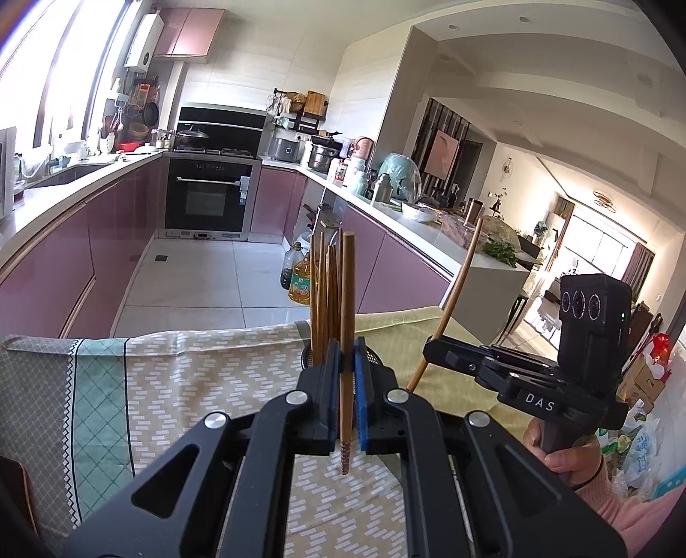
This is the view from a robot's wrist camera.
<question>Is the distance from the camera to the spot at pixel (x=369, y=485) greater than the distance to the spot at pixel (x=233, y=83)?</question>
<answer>no</answer>
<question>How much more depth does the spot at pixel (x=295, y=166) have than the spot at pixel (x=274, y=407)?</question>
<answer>Something like 2.03 m.</answer>
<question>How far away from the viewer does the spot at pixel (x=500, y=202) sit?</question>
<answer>I'd estimate 4.33 m.</answer>
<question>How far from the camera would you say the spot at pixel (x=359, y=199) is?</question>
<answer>Around 1.26 m.</answer>
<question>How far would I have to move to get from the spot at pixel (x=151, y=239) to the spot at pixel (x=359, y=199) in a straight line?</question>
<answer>~1.81 m</answer>
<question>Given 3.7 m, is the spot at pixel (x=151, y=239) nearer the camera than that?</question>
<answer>yes</answer>
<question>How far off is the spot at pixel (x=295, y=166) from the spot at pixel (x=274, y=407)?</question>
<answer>That's roughly 2.30 m.</answer>
